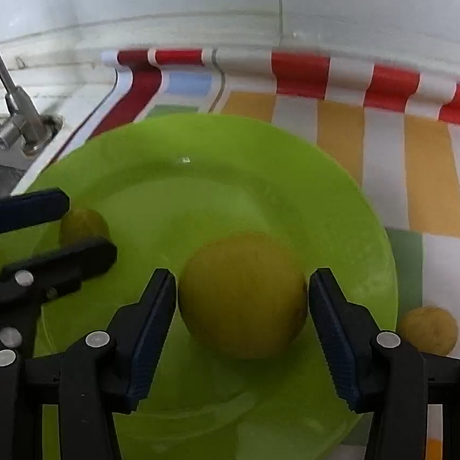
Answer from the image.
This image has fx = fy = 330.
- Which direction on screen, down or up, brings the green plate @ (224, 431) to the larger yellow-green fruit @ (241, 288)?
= up
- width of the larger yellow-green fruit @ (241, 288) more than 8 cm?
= no
